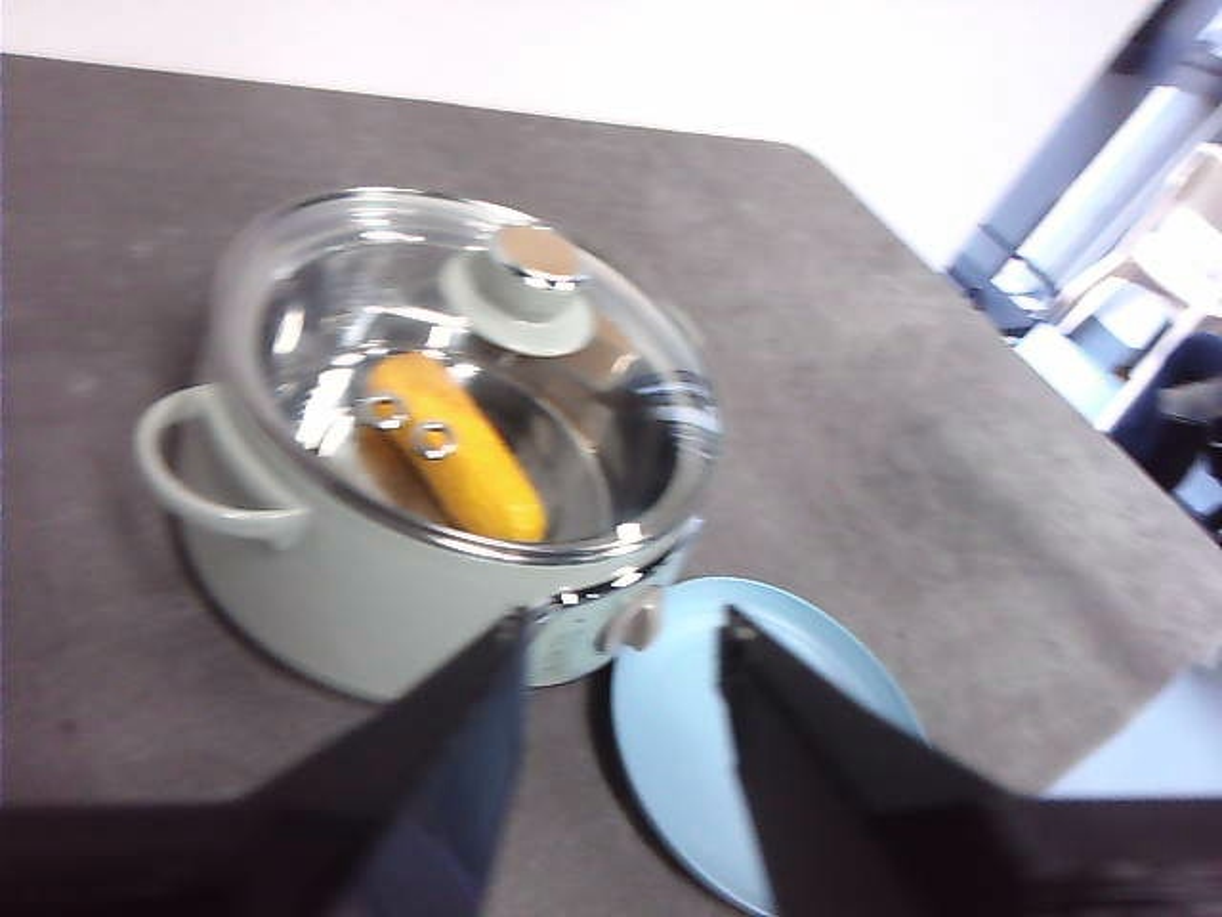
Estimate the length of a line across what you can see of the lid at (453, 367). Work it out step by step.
Physical size: about 23.4 cm
Edges: (219, 274), (710, 470)
Size in pixels = sqrt((710 - 219)^2 + (470 - 274)^2) = 529 px
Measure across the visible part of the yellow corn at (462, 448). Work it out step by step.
Physical size: about 4.5 cm
Edges: (421, 478), (493, 427)
Size in pixels = sqrt((493 - 421)^2 + (478 - 427)^2) = 88 px
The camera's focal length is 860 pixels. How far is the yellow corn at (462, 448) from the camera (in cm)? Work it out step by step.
Depth = focal length * physical size / size in pixels = 860 * 4.5 / 88 = 44.0 cm
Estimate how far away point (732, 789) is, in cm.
45.5
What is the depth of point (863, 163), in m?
1.347
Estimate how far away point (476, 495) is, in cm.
42.4
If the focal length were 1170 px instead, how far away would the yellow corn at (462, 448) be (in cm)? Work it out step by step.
Depth = focal length * physical size / size in pixels = 1170 * 4.5 / 88 = 59.8 cm
